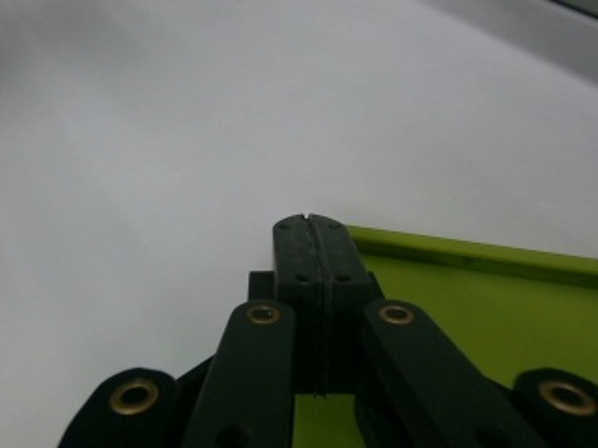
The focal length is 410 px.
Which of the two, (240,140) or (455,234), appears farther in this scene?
(240,140)

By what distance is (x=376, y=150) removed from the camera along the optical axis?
0.14 m

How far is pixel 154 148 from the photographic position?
15.4 centimetres

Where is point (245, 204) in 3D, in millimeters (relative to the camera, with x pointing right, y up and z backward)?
(-18, 7, -135)

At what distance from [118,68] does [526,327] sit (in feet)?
0.61

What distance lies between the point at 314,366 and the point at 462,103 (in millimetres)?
103

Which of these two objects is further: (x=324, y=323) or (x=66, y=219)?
(x=66, y=219)

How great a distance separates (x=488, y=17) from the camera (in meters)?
0.15

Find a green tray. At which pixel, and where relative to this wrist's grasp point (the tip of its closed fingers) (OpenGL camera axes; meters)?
(531, 316), offset (0.049, -0.012, 0.022)

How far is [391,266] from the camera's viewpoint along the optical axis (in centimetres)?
10.2

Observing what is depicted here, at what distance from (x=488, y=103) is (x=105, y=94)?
0.505 feet

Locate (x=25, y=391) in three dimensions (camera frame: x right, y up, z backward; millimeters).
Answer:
(-85, -52, -119)

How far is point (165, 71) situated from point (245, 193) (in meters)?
0.08

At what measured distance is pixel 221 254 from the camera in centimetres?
12.8

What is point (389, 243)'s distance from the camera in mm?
103

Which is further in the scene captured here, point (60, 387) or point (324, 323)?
point (60, 387)

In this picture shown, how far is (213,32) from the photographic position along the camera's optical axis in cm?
17.9

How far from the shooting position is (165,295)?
125 mm
